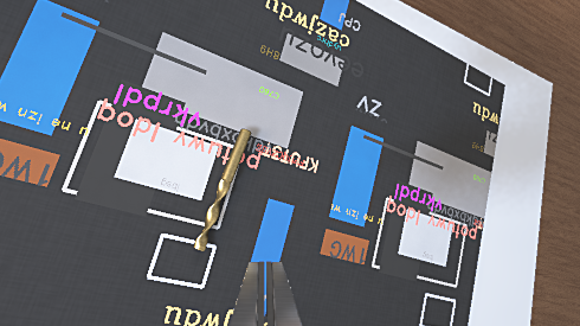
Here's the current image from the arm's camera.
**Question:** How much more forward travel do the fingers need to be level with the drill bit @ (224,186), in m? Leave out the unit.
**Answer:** 0.109

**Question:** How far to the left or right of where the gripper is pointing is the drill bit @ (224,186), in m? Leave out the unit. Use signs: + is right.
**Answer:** -0.029

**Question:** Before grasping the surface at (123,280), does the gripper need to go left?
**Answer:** Yes

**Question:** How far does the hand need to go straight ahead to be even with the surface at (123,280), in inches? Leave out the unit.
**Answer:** 3.0

